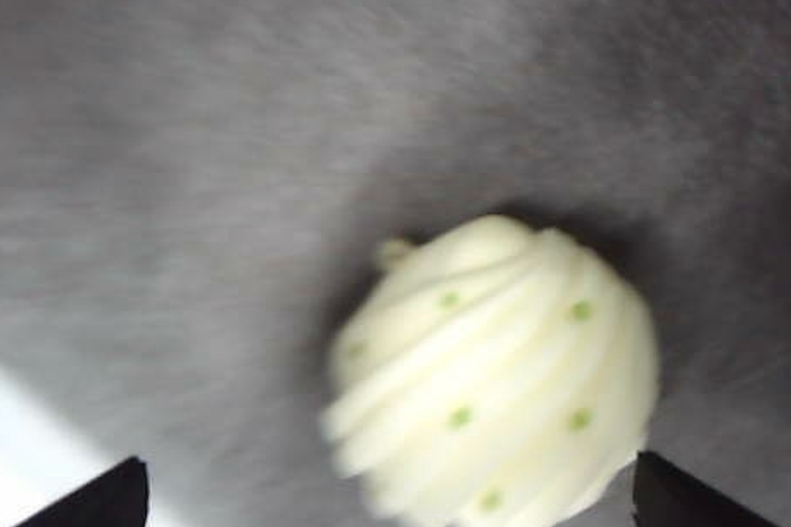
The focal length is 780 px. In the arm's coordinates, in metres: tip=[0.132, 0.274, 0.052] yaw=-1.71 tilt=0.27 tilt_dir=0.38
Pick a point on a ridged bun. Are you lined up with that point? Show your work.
Ridged bun: at (496, 380)
Where the gripper would land: (398, 476)
Error right in the image ≈ 0.015 m
Error up in the image ≈ 0.017 m
Image right, in the arm's axes = (cos(yaw), sin(yaw)) = (cos(-1.71), sin(-1.71)) = (-0.139, -0.990)
Image up, in the arm's axes = (-sin(yaw), cos(yaw)) = (0.990, -0.139)
Move = error right * image right + error up * image up = 0.015 * (-0.139, -0.990) + 0.017 * (0.990, -0.139) = (0.015, -0.017) m
Goal = tip + move = (0.132, 0.274) + (0.015, -0.017) = (0.147, 0.257) m
Length of the move = sqrt(0.015^2 + (-0.017)^2) = 0.023 m
Lined up (within 0.02 m)? 0.023 >= 0.02, so no
